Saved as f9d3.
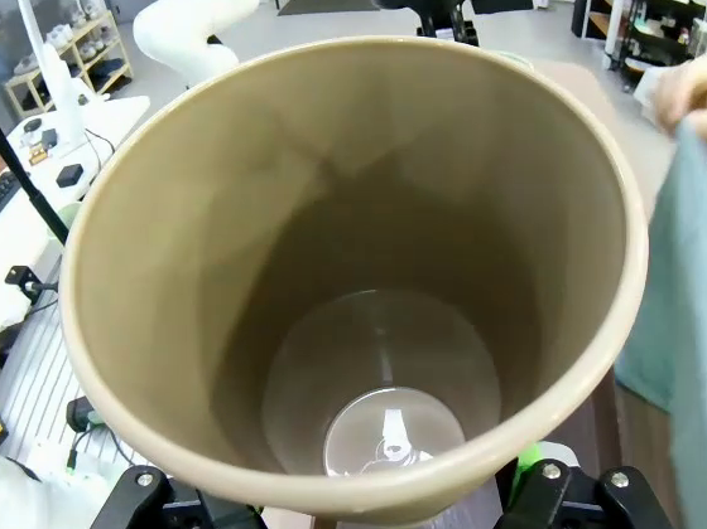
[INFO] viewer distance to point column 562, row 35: 3.0m
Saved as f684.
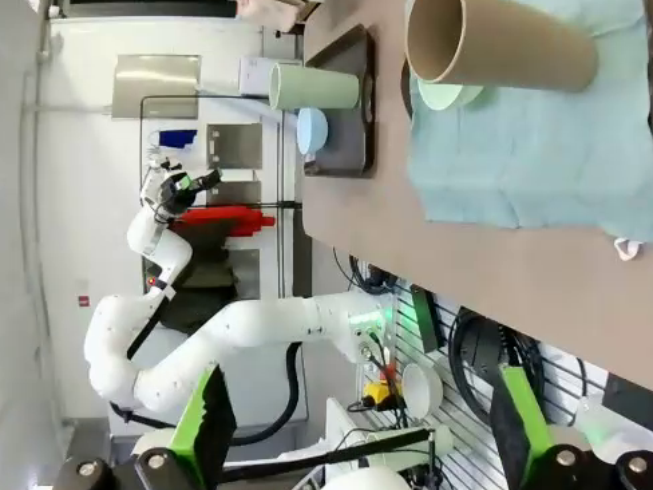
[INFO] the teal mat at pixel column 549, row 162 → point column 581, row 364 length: 0.3m
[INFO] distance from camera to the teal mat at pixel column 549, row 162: 0.4m
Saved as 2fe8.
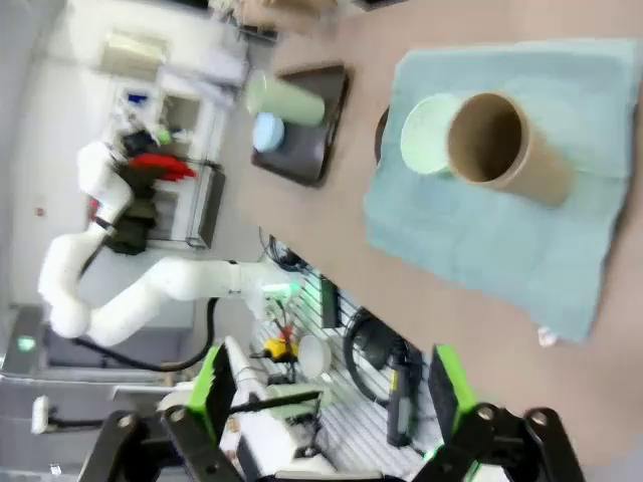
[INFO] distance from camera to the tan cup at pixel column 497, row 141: 0.3m
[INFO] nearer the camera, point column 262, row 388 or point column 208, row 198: point column 262, row 388
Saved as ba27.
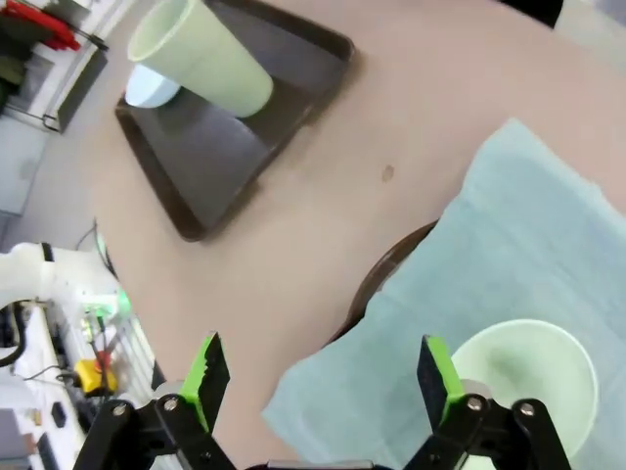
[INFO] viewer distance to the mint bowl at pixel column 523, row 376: 0.2m
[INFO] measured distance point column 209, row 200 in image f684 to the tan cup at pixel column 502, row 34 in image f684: 4.4m
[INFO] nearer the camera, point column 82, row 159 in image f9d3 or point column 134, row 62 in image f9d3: point column 82, row 159 in image f9d3
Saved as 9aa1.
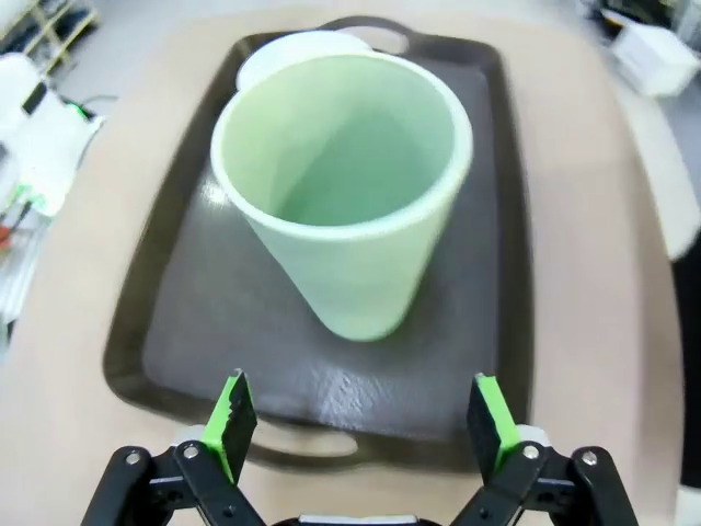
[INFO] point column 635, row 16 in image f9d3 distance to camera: 2.2m
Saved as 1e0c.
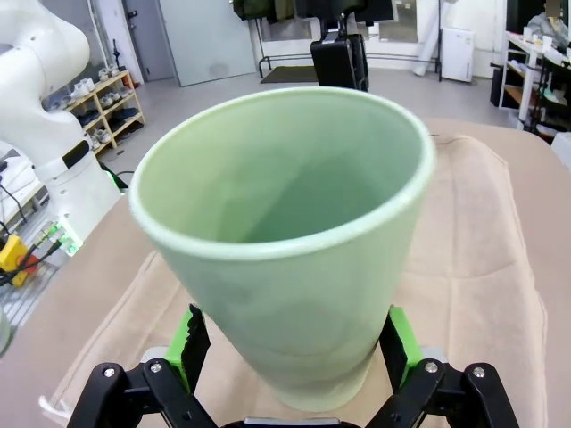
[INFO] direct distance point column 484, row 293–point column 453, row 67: 3.6m
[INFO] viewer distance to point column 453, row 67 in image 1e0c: 2.9m
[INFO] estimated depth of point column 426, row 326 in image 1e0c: 0.2m
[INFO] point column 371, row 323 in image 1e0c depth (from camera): 0.1m
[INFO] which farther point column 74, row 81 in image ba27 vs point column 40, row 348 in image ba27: point column 74, row 81 in image ba27
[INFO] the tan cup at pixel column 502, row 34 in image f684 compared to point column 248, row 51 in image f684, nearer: the tan cup at pixel column 502, row 34 in image f684
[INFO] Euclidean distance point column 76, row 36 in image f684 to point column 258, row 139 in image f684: 2.1m
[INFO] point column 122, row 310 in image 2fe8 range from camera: 0.8m
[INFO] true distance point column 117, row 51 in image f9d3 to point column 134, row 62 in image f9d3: 0.3m
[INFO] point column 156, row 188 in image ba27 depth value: 0.4m
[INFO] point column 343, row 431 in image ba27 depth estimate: 0.3m
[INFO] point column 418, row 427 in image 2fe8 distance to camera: 0.7m
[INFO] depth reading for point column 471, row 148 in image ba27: 0.3m
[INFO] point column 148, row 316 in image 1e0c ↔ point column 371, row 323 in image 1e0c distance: 0.2m
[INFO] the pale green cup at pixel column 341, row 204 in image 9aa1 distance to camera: 0.2m
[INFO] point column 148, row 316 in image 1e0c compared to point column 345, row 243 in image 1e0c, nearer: point column 345, row 243 in image 1e0c
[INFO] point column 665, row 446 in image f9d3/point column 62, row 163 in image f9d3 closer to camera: point column 665, row 446 in image f9d3
